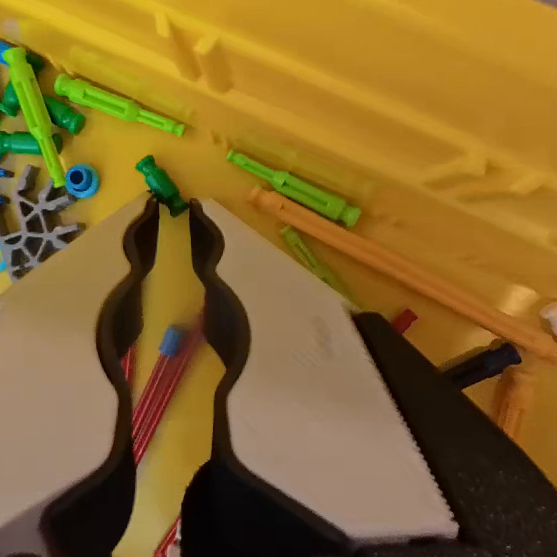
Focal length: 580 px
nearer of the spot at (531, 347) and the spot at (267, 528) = The spot at (267, 528)
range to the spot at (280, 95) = 93 mm
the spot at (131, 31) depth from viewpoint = 92 mm
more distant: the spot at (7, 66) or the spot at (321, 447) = The spot at (7, 66)
